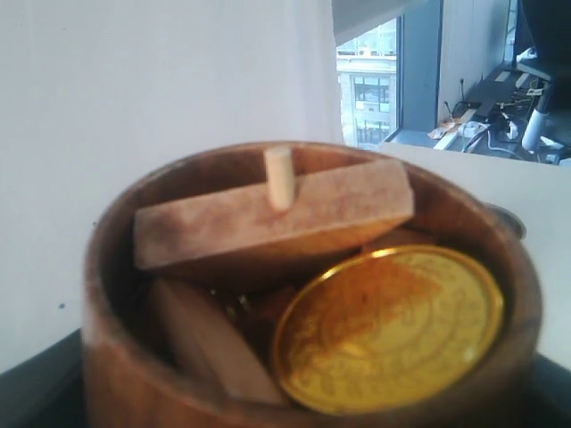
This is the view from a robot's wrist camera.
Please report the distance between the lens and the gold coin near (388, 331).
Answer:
About 8.0 centimeters.
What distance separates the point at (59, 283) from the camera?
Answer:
45.6 centimeters.
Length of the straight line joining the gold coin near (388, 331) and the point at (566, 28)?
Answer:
Just about 191.3 centimeters.
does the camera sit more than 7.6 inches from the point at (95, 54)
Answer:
Yes.
